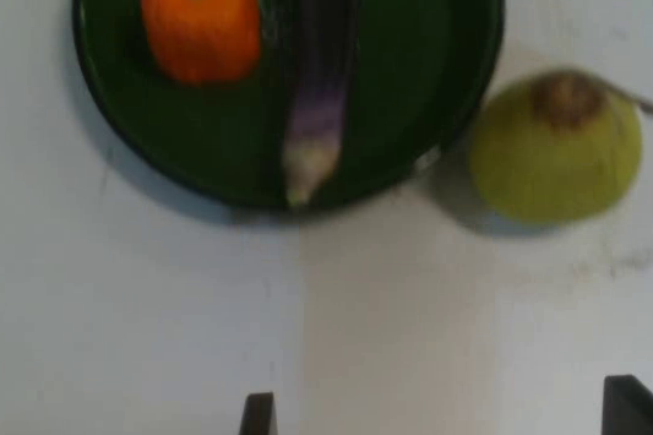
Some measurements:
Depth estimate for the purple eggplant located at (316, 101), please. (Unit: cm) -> around 36.6 cm
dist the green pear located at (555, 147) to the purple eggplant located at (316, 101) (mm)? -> around 117 mm
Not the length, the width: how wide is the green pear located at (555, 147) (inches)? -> around 3.0 in
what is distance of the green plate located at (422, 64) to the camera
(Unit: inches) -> around 15.8 in
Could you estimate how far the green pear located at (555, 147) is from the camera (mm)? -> around 316 mm
